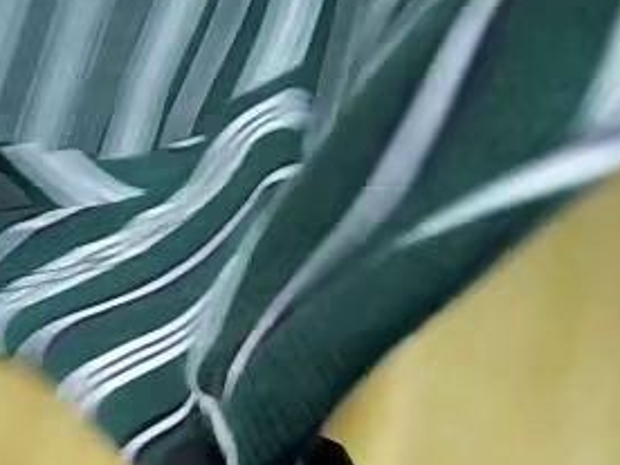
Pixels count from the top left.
What's the length of the vector from the spot at (32,313) to the spot at (594,376)? Give it in cm. -> ~13.7 centimetres
How far off is the spot at (23,52) from whoever took this picture? Give it in cm. -> ~23.2 centimetres
Which one is closer up, the spot at (594,385) or the spot at (232,97)? -> the spot at (594,385)
how far away is the spot at (201,445) from the camera in this shot
Give it in cm. -> ~7.2 centimetres
In this picture, how far from the camera is the spot at (32,313)? Give it in cm. -> ~17.6 centimetres
How far from the spot at (23,52) is the spot at (232,97)? Give it in cm. -> ~8.4 centimetres
Between the spot at (594,385) and the spot at (201,445), what's the distance? Give it in cm. -> ~10.0 centimetres
